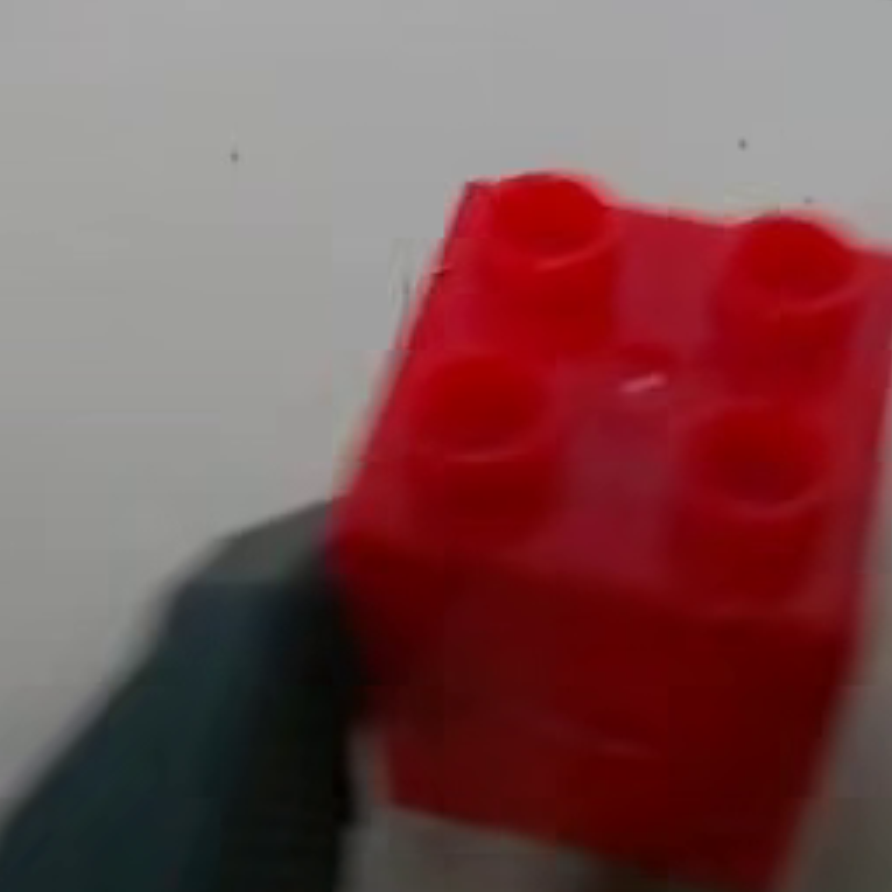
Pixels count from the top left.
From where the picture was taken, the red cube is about 8.2 cm away.
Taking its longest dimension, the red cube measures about 4.5 cm.
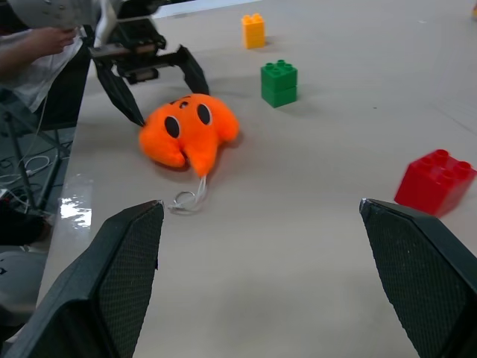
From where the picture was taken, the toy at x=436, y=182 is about 19.1 cm away.
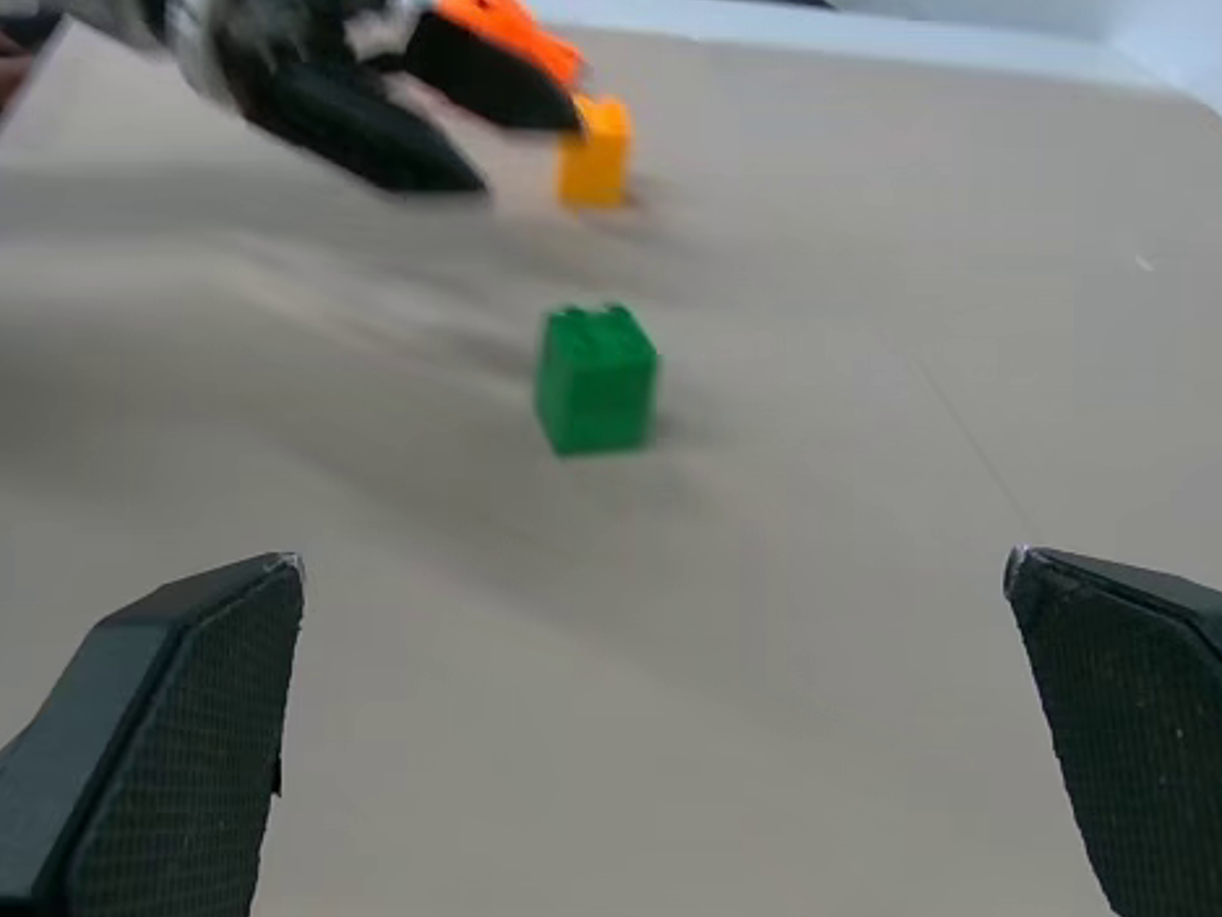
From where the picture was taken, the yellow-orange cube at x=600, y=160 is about 46.1 cm away.
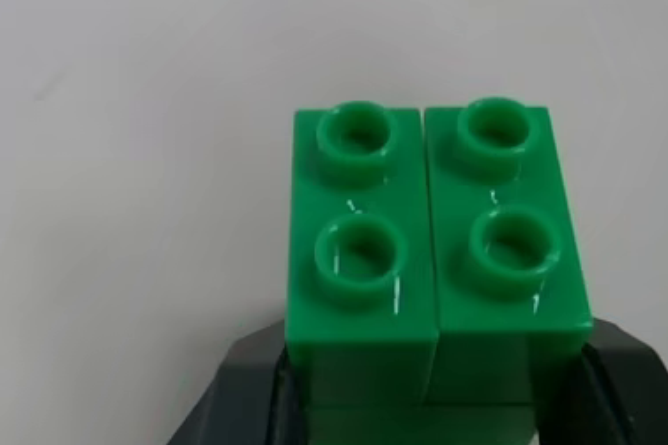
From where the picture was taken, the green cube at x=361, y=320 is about 7.7 cm away.
